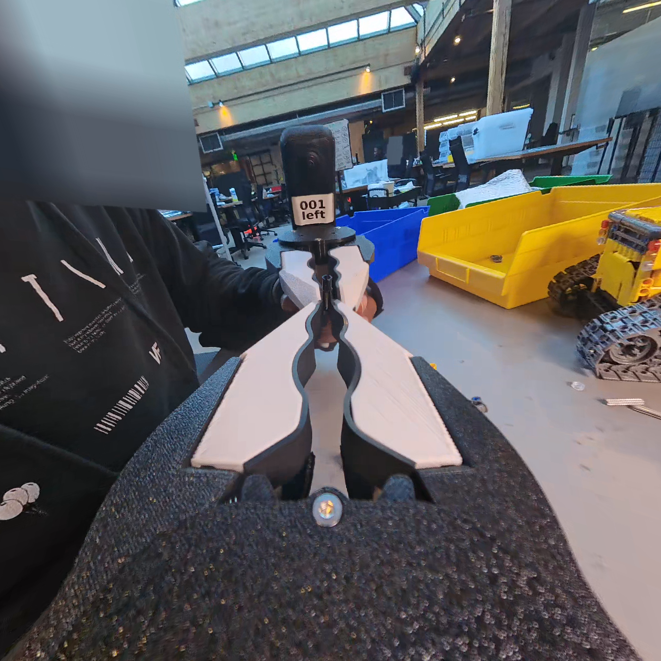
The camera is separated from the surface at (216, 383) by 8 cm.
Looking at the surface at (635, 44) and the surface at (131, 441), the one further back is the surface at (635, 44).
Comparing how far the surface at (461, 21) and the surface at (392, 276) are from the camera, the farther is the surface at (461, 21).
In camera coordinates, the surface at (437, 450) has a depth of 7 cm.
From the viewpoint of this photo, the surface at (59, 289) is 20 cm away.
